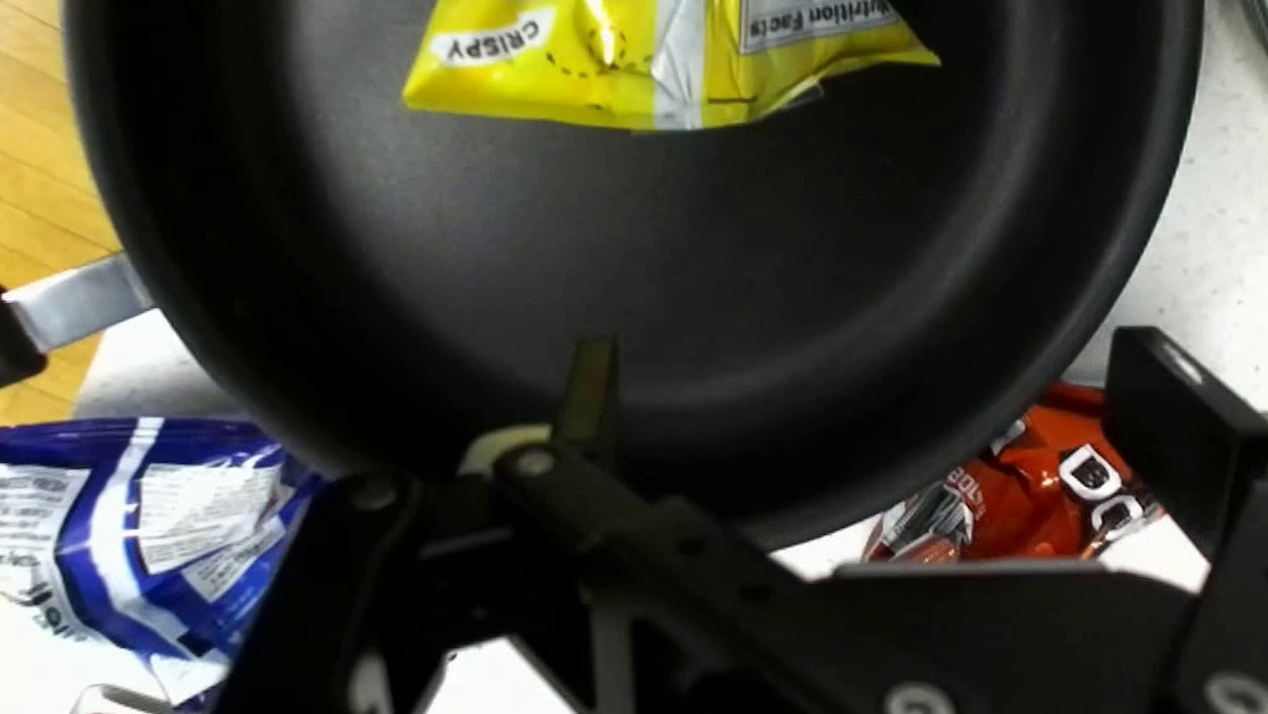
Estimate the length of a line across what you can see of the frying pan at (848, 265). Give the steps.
Actual span ≈ 27.3 cm
Opposite edges: (99, 186), (1166, 186)
Span in pixels = 1166 - 99 = 1067 px
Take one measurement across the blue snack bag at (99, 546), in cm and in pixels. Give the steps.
Actual span ≈ 6.9 cm
Opposite edges: (50, 630), (175, 418)
Span in pixels = √((175 - 50)² + (630 - 418)²) = 246 px
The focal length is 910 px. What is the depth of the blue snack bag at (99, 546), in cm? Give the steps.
Distance = focal length × actual span / span in pixels = 910 × 6.9 / 246 = 25.5 cm
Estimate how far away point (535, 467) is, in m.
0.110
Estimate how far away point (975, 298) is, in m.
0.293
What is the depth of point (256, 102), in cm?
26.1
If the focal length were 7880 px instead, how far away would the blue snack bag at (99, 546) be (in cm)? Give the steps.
Distance = focal length × actual span / span in pixels = 7880 × 6.9 / 246 = 221.0 cm
